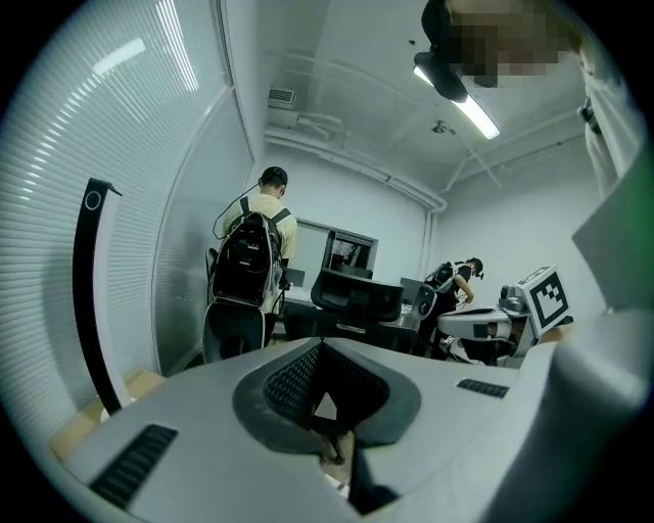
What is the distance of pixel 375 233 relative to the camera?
7.926ft

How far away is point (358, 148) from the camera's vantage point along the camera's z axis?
2.111 metres

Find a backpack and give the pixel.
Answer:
(250,260)

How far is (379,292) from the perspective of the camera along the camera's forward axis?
45.8cm

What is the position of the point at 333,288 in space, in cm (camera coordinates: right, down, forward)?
(3.6, 9.2, 52.2)

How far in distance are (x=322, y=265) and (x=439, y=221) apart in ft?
8.092

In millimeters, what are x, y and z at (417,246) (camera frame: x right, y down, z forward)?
(1731, -275, 2578)

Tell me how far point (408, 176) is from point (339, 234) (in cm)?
148.4

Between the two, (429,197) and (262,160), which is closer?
(262,160)

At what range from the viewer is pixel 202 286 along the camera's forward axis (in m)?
1.266

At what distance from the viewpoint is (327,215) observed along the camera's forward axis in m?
2.245

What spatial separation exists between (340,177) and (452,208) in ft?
7.088

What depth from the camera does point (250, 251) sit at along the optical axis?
0.706m

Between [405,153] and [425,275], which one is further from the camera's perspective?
[425,275]

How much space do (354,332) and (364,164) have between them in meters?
2.318

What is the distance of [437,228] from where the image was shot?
261.1cm

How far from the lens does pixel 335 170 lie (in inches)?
86.64
